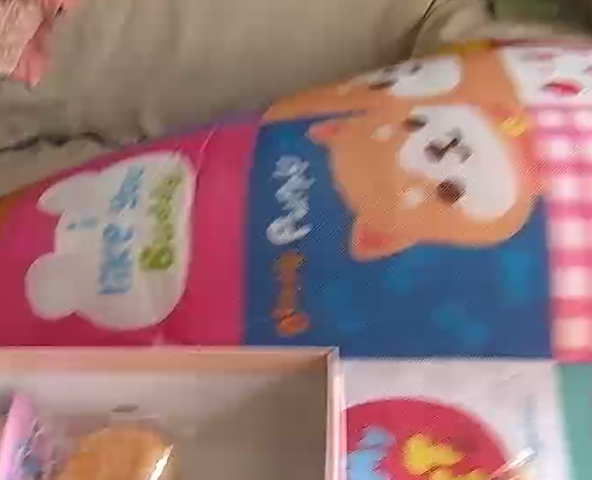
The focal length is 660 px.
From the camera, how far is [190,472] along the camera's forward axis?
32.9 centimetres

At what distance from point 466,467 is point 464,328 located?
0.09 metres

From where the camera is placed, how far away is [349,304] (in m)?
0.42

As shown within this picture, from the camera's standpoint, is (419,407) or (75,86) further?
(75,86)

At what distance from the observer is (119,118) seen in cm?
109.7

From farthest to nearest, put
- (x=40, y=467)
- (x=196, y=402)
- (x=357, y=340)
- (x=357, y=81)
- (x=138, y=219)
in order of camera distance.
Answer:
1. (x=357, y=81)
2. (x=138, y=219)
3. (x=357, y=340)
4. (x=196, y=402)
5. (x=40, y=467)

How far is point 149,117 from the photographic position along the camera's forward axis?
108.7 cm

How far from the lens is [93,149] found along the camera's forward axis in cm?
109.3

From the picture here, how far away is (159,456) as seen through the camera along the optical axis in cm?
30.4

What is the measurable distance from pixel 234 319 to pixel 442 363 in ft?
0.45

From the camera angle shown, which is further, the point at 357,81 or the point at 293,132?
the point at 357,81

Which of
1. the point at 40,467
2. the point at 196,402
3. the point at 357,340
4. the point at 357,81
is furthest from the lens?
the point at 357,81

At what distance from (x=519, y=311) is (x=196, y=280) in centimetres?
21.0

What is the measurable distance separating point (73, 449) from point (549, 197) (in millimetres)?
326

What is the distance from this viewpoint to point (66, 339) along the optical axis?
0.45m

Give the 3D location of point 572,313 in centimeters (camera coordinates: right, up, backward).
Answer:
(17.6, -3.9, -39.3)

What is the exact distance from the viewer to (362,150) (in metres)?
0.46

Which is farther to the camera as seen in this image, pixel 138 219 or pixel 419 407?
pixel 138 219

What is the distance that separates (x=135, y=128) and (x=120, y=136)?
0.100 feet

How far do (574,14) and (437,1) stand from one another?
0.21 metres

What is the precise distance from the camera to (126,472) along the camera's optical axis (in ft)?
0.96

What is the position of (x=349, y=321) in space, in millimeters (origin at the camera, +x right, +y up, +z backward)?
(34, -50, -415)

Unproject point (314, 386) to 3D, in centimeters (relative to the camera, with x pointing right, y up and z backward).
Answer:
(1.0, -7.2, -32.5)
